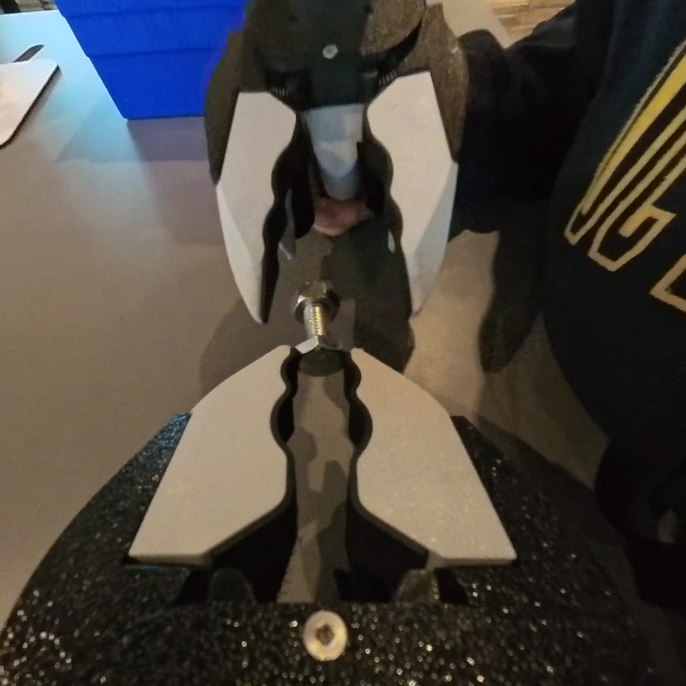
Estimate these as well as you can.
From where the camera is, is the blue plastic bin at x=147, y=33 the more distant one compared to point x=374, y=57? yes
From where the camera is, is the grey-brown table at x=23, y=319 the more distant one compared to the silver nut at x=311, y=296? yes
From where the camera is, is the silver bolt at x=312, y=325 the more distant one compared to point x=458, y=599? yes
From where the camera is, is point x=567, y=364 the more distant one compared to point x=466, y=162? no
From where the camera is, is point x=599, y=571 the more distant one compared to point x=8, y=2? no
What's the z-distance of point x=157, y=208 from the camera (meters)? about 0.287 m
